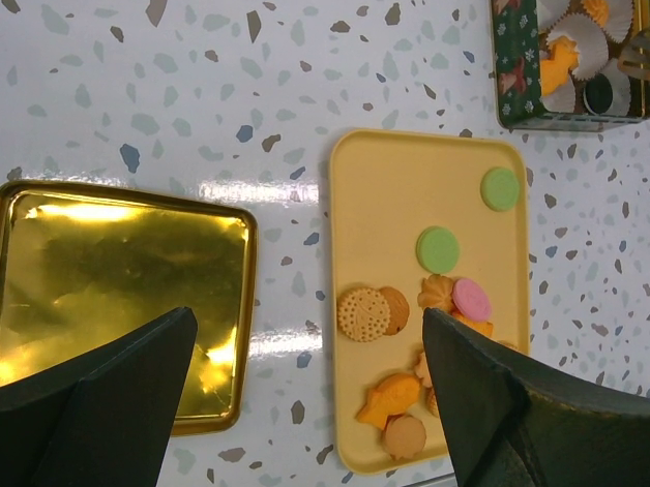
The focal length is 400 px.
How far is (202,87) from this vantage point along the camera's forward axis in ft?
1.049

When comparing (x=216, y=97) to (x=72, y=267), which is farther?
(x=216, y=97)

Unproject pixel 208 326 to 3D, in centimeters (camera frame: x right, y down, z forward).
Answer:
(-9.1, 6.5, 31.7)

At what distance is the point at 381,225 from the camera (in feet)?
1.216

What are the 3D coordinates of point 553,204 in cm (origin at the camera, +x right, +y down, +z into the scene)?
(25.7, -4.4, 44.9)

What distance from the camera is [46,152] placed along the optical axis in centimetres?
28.3

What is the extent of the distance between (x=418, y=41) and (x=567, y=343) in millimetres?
370

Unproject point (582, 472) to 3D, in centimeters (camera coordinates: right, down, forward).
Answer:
(3.8, 3.4, 5.8)

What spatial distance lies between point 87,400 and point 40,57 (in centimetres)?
29.9

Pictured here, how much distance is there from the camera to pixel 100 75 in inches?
11.61

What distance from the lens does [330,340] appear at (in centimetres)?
35.5

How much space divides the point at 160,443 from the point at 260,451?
245mm

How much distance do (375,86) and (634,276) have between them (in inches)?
16.19

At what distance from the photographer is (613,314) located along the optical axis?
1.585 feet

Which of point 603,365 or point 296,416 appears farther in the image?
point 603,365

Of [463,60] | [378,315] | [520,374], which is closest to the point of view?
[520,374]

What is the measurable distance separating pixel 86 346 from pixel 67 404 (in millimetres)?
251

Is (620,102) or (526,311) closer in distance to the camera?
(526,311)

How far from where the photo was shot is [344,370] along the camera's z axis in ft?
1.165

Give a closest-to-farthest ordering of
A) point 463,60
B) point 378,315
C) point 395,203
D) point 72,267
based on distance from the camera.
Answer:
point 72,267 < point 378,315 < point 395,203 < point 463,60

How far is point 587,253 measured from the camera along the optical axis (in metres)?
0.468

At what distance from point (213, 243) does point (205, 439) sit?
0.156 metres

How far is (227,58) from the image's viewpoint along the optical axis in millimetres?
327
